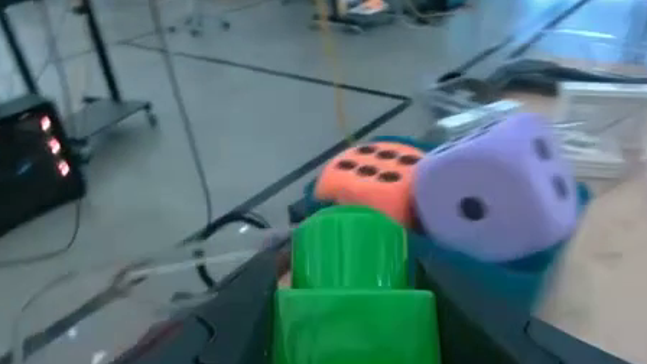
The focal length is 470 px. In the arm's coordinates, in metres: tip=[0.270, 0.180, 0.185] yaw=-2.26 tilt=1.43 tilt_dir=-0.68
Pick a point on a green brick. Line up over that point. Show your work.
Green brick: at (353, 318)
Spot straight below the gripper: (345, 274)
Error right in the image ≈ 0.001 m
Error up in the image ≈ -0.024 m
Image right, in the arm's axes = (cos(yaw), sin(yaw)) = (cos(-2.26), sin(-2.26)) = (-0.636, -0.772)
Image up, in the arm's axes = (-sin(yaw), cos(yaw)) = (0.772, -0.636)
Move = error right × image right + error up × image up = 0.001 × (-0.636, -0.772) + (-0.024) × (0.772, -0.636) = (-0.019, 0.014) m
Target = tip + move = (0.270, 0.180) + (-0.019, 0.014) = (0.251, 0.194) m
Length of the move = √((-0.019)² + 0.014²) = 0.024 m
Already lined up (within 0.02 m)? 0.024 ≥ 0.02, so no
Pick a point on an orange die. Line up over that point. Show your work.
Orange die: at (370, 175)
Spot straight below the gripper: (345, 274)
Error right in the image ≈ 0.033 m
Error up in the image ≈ 0.238 m
Image right, in the arm's axes = (cos(yaw), sin(yaw)) = (cos(-2.26), sin(-2.26)) = (-0.636, -0.772)
Image up, in the arm's axes = (-sin(yaw), cos(yaw)) = (0.772, -0.636)
Move = error right × image right + error up × image up = 0.033 × (-0.636, -0.772) + 0.238 × (0.772, -0.636) = (0.163, -0.177) m
Target = tip + move = (0.270, 0.180) + (0.163, -0.177) = (0.433, 0.003) m
Length of the move = √(0.163² + (-0.177)²) = 0.241 m
Already lined up (within 0.02 m)? 0.241 ≥ 0.02, so no
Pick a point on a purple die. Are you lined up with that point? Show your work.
Purple die: at (494, 195)
Spot straight below the gripper: (345, 274)
Error right in the image ≈ 0.099 m
Error up in the image ≈ 0.162 m
Image right, in the arm's axes = (cos(yaw), sin(yaw)) = (cos(-2.26), sin(-2.26)) = (-0.636, -0.772)
Image up, in the arm's axes = (-sin(yaw), cos(yaw)) = (0.772, -0.636)
Move = error right × image right + error up × image up = 0.099 × (-0.636, -0.772) + 0.162 × (0.772, -0.636) = (0.062, -0.179) m
Target = tip + move = (0.270, 0.180) + (0.062, -0.179) = (0.332, 0.001) m
Length of the move = √(0.062² + (-0.179)²) = 0.189 m
Lined up (within 0.02 m)? 0.189 ≥ 0.02, so no
